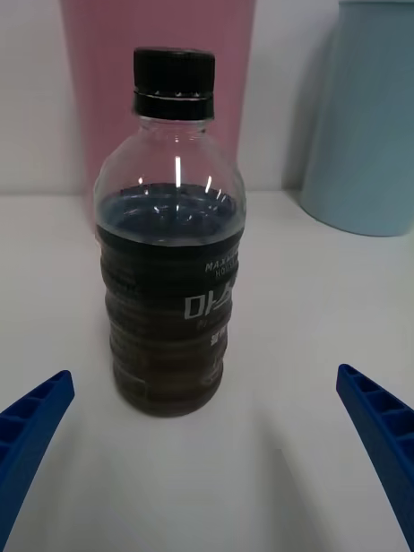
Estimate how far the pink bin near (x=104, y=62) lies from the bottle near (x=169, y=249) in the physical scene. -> 19.0 cm
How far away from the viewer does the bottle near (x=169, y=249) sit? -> 13.7 cm
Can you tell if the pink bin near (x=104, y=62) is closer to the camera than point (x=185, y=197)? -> no
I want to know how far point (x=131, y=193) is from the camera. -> 13.5 cm
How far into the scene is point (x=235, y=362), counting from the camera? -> 24.2 cm
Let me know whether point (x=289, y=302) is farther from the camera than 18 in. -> no
